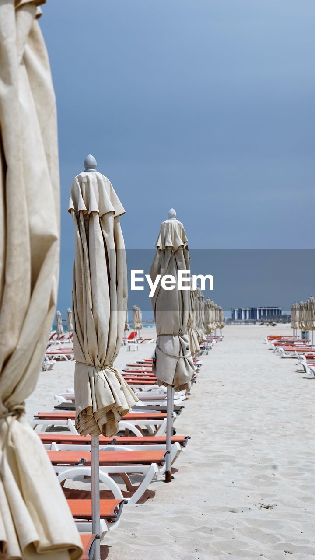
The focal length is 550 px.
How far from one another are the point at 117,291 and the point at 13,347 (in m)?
2.08

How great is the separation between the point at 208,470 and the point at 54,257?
14.6 feet

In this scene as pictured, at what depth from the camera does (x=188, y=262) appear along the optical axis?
18.9ft

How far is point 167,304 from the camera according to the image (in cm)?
558

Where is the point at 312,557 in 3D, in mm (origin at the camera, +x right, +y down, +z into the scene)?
(953, 1710, 3371)

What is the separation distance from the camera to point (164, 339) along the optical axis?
5539 millimetres

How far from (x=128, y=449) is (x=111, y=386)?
1985 mm

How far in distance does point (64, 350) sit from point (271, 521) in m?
15.7

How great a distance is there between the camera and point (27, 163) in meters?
1.37

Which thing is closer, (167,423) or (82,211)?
(82,211)

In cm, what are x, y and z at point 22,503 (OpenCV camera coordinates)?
(-31, 52, 126)

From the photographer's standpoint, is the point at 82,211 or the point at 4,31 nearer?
the point at 4,31

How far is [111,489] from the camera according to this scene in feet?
13.3

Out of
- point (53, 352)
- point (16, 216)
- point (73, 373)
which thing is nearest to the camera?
point (16, 216)

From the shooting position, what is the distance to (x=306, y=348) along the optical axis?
1823 cm

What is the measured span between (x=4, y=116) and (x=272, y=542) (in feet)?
11.0

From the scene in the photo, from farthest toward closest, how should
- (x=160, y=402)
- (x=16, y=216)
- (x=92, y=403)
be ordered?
(x=160, y=402)
(x=92, y=403)
(x=16, y=216)

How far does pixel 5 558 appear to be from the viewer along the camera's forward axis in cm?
125

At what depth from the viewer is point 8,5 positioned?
4.44ft

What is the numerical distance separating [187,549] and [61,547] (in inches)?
99.0

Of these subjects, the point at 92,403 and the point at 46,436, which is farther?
the point at 46,436

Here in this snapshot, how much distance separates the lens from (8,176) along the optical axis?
4.30ft

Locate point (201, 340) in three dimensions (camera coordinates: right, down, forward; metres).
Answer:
(1.27, 1.74, 15.85)
